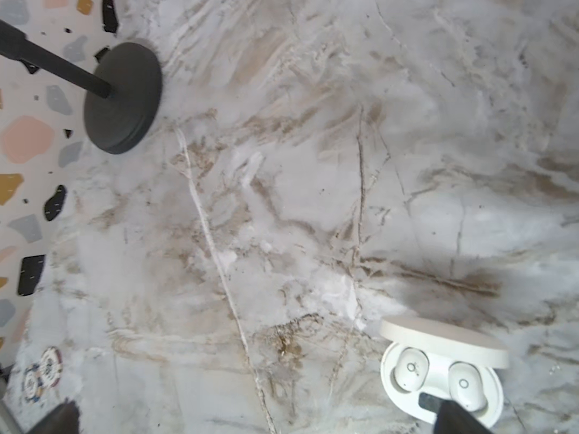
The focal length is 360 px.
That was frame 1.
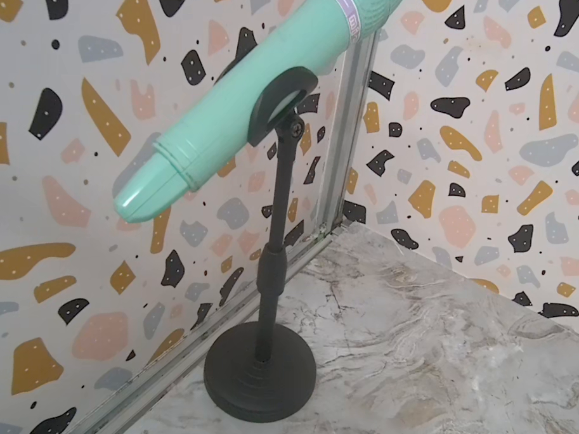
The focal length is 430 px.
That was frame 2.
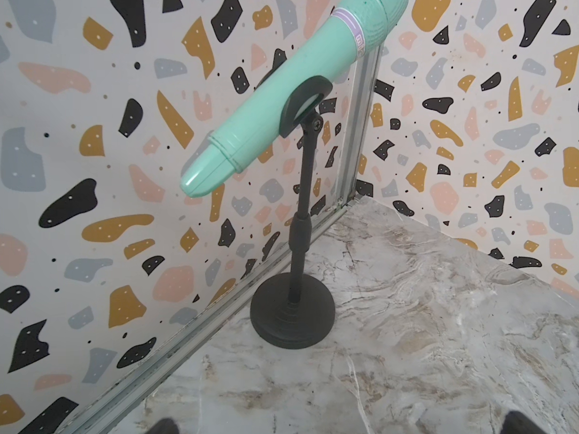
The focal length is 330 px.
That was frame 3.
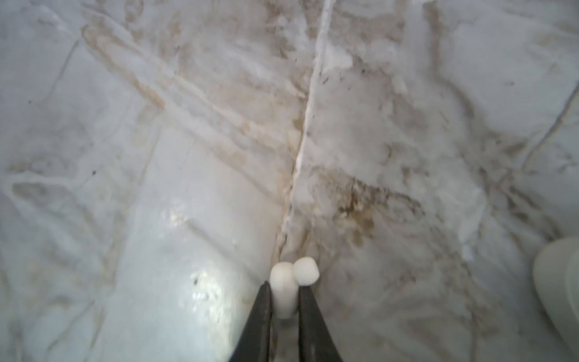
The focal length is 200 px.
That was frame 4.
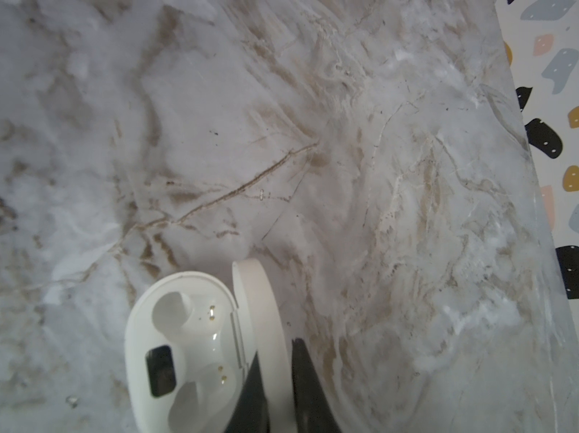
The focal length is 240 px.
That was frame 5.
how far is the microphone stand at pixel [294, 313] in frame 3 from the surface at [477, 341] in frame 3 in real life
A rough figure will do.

about 26 centimeters

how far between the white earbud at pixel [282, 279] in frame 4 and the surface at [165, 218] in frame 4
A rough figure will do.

about 7 centimeters

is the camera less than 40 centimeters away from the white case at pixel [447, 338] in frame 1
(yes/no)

yes

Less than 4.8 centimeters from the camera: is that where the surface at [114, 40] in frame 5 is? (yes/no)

no

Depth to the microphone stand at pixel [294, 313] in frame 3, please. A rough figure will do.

about 41 centimeters

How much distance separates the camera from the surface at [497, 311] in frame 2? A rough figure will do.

about 54 centimeters

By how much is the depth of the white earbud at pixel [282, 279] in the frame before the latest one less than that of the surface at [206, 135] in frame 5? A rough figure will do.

3 centimeters

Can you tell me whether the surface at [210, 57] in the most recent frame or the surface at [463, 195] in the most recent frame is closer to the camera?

the surface at [210, 57] in the most recent frame

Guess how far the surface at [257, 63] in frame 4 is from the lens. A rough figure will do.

about 12 centimeters

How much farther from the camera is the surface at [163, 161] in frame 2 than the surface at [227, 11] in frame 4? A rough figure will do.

12 centimeters

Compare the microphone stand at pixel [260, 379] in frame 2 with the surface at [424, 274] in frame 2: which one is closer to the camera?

the microphone stand at pixel [260, 379] in frame 2

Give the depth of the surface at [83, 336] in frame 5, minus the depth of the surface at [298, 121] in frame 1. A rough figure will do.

-20 centimeters

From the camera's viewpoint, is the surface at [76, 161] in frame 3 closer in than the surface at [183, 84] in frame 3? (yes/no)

yes

